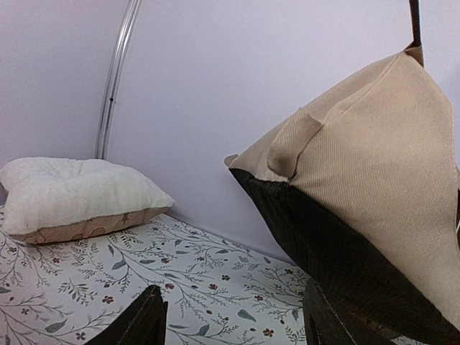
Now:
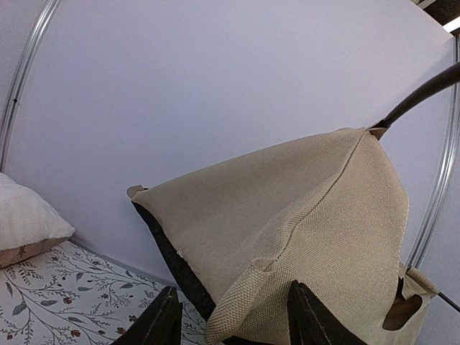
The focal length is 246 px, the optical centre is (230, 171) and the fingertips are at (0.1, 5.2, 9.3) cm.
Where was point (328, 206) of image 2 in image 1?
[372, 99]
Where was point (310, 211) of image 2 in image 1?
[356, 101]
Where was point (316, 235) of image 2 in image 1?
[364, 118]
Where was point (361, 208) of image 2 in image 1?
[405, 104]
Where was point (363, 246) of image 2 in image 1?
[412, 133]
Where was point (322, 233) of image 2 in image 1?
[369, 118]
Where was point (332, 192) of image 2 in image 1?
[374, 90]
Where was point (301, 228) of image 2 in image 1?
[349, 112]
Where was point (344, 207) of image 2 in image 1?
[387, 102]
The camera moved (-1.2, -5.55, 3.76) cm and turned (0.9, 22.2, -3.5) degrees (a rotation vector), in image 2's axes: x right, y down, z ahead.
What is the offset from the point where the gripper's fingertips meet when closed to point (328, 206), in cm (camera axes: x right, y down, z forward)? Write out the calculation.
Same point in image 1: (372, 99)
Lens distortion: too large to triangulate
Estimated depth ≈ 11.4 cm
Right of the camera ≈ 4.8 cm
Down from the camera ≈ 1.8 cm
From the fingertips = (right, down, depth) - fingertips = (4.8, 1.8, 11.4) - (0.1, 5.2, 9.3) = (4.7, -3.4, 2.1) cm
Would the fingertips close on that exact spot? no
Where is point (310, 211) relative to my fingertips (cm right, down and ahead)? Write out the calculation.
Same point in image 1: (356, 101)
Lens distortion: too large to triangulate
Estimated depth ≈ 11.2 cm
Right of the camera ≈ 3.8 cm
Down from the camera ≈ 1.9 cm
From the fingertips = (right, down, depth) - fingertips = (3.8, 1.9, 11.2) - (0.1, 5.2, 9.3) = (3.7, -3.3, 1.9) cm
Would the fingertips close on that exact spot? no
